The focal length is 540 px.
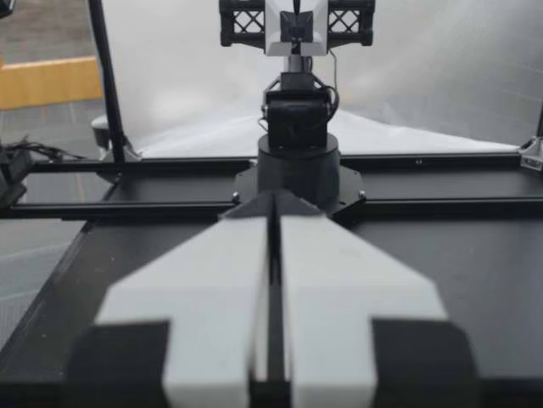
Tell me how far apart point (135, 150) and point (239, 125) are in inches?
9.71

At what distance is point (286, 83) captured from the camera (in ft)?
2.452

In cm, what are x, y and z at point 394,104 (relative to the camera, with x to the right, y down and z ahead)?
(29.8, -25.3, 127.9)

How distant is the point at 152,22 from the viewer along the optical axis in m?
1.093

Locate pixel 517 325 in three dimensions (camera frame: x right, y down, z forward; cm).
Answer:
(26.5, 12.2, 57.5)

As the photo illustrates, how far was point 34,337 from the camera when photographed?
578 millimetres

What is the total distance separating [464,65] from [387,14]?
0.669 ft

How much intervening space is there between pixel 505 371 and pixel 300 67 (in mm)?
454

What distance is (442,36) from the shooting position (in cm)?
114.3

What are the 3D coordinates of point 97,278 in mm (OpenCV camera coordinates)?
(-216, 84, 682)

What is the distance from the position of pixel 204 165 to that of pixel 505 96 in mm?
637

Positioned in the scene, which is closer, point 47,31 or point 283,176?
point 283,176

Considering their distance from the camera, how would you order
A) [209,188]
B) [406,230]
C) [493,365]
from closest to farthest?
[493,365]
[406,230]
[209,188]

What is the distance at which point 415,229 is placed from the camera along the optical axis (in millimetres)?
763

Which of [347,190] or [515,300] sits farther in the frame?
[347,190]

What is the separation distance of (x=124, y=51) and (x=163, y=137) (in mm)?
194

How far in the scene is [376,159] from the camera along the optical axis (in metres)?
0.961

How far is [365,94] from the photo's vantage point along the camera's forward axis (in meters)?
1.314

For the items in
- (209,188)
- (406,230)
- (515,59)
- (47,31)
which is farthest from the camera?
(47,31)

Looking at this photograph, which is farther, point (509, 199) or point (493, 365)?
point (509, 199)

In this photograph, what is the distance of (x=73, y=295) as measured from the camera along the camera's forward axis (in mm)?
648

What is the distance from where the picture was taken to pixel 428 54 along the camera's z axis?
1.180 metres

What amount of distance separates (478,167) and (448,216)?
0.672 ft
